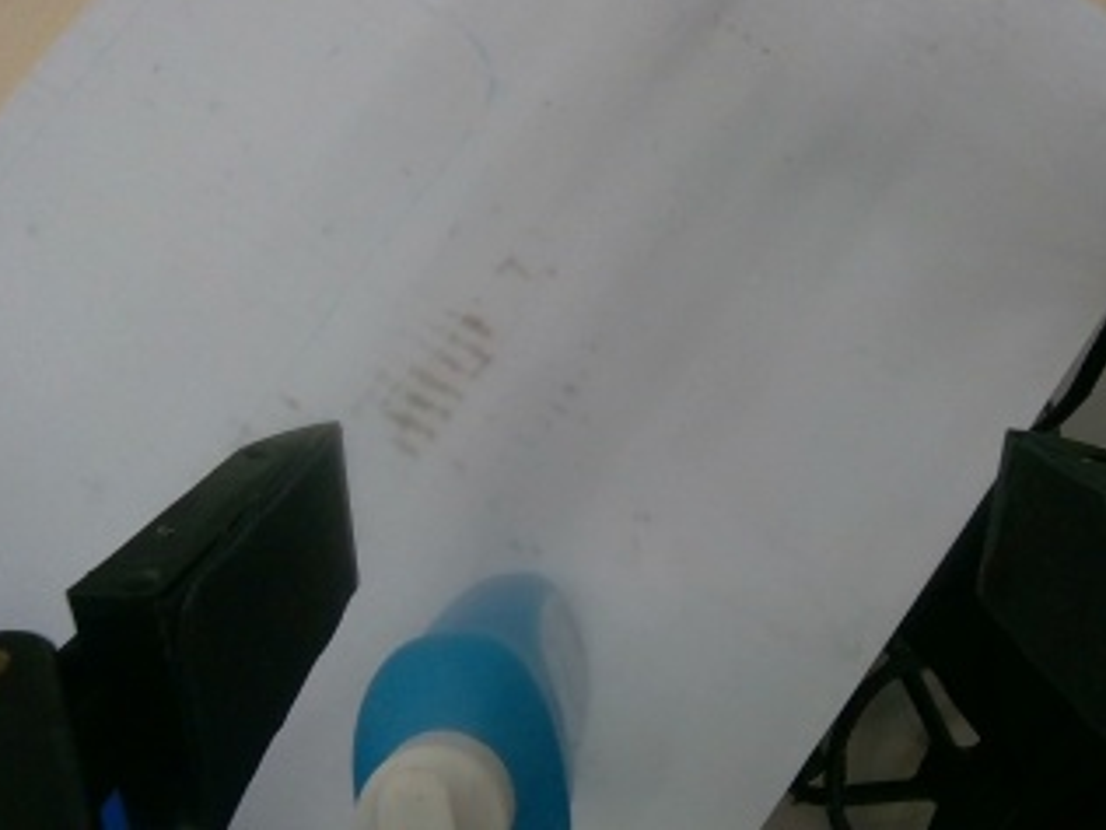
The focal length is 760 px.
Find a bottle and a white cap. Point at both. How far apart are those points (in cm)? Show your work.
Bottle: at (470, 705), depth: about 17.6 cm
White cap: at (442, 786), depth: about 15.2 cm
Gap across the image: about 0.7 cm
Depth gap = 17.6 - 15.2 = 2.4 cm
Total distance = sqrt(gap across the image^2 + depth gap^2) = sqrt(0.7^2 + 2.4^2) = 2.5 cm
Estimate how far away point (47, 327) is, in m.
0.367
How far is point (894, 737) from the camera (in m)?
0.877
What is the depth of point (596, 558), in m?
0.349
